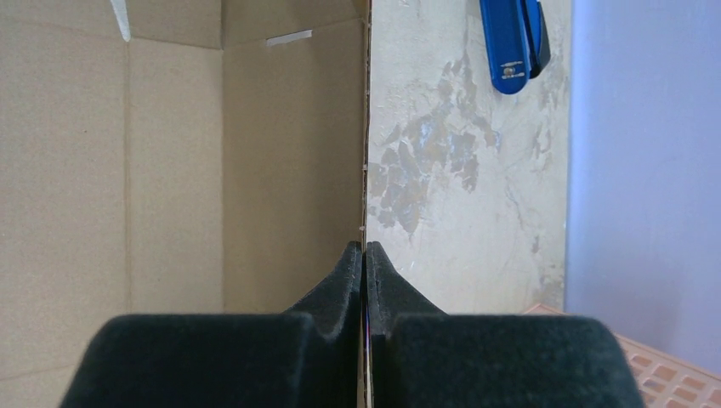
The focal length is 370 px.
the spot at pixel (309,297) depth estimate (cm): 8.7
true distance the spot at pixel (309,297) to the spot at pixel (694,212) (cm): 48.6
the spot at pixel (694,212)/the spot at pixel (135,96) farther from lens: spot at pixel (694,212)
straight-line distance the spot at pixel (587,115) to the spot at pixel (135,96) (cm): 48.3
